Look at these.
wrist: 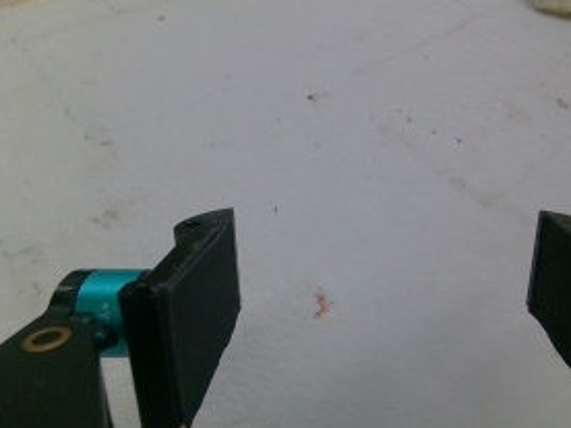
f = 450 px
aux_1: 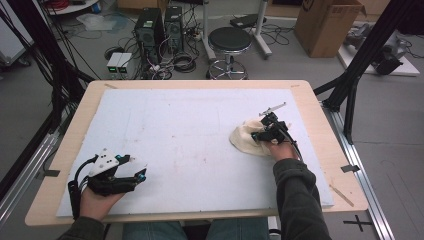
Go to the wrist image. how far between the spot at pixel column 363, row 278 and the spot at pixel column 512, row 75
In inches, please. 7.4 in
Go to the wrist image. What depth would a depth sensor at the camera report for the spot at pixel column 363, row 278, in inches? 7.0 in
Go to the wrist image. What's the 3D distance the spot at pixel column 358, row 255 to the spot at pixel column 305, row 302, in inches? 1.2 in
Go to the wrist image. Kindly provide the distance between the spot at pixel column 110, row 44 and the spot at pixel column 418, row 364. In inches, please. 11.7 in
